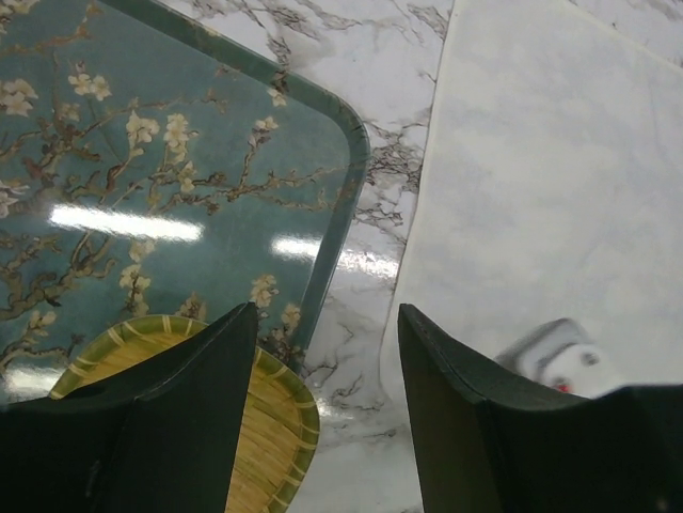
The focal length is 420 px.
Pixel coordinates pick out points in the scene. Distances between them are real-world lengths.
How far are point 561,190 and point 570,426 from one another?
440mm

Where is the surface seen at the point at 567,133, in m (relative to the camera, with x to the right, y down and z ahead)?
(0.230, -0.132, 0.427)

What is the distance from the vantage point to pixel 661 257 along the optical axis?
0.48 metres

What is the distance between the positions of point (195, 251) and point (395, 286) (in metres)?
0.16

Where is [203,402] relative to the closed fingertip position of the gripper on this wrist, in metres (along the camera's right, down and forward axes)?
(-0.026, 0.013, -0.055)

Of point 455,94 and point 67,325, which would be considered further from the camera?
point 455,94

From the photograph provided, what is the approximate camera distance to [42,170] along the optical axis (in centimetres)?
26.3

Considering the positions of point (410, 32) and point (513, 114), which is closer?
point (410, 32)

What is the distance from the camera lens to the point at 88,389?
7.7 cm

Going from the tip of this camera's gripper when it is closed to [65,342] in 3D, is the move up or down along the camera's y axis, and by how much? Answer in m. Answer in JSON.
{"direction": "down", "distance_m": 0.033}

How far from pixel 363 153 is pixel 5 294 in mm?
259

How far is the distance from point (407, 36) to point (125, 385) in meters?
0.37

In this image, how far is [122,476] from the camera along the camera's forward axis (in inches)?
2.44

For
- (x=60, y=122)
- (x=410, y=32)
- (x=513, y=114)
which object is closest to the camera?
(x=60, y=122)

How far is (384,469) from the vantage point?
1.169 feet

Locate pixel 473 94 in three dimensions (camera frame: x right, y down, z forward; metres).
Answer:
(0.120, -0.155, 0.387)

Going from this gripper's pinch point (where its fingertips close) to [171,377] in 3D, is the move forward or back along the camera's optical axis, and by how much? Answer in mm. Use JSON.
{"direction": "back", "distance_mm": 66}

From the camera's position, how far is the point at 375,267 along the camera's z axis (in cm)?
35.2

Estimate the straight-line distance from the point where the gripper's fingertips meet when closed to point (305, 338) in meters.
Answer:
0.18

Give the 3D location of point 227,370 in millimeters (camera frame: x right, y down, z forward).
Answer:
(-31, 29, 113)

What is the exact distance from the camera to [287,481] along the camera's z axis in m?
0.29

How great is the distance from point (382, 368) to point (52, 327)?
24.2 centimetres

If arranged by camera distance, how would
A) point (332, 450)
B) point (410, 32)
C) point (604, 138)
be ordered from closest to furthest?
point (332, 450) < point (410, 32) < point (604, 138)

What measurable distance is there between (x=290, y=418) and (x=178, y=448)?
0.744 feet

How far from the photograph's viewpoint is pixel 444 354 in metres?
0.10

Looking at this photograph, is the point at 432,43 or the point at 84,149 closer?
the point at 84,149

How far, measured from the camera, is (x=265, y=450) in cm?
29.8
